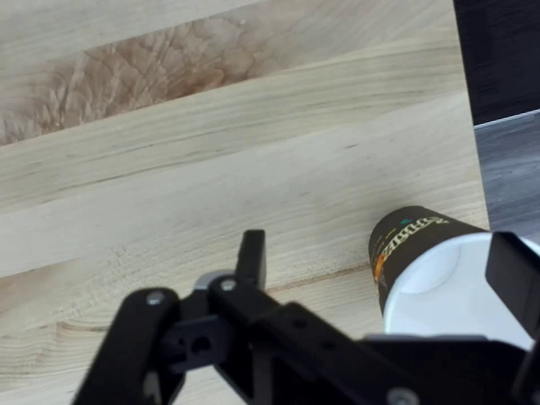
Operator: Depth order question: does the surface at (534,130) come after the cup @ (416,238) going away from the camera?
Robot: Yes
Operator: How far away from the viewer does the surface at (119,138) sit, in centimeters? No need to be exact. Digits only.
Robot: 28
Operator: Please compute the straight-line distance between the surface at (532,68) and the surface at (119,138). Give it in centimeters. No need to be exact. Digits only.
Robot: 115
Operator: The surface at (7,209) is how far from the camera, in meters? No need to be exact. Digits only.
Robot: 0.29
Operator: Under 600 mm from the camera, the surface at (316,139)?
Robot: Yes
